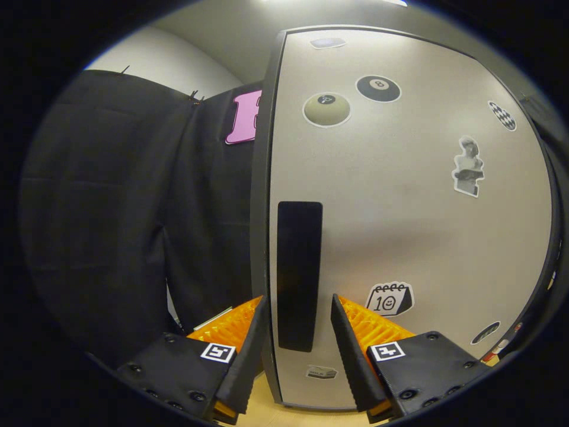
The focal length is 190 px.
distance between the pale grey shoe cabinet door at (416, 225) and the tall black handle strip at (300, 275): 4.0 inches
nearer of the tall black handle strip at (300, 275) and the spot at (158, 230): The tall black handle strip at (300, 275)
Euclidean the spot at (160, 261)–the spot at (194, 341): 33.9 inches
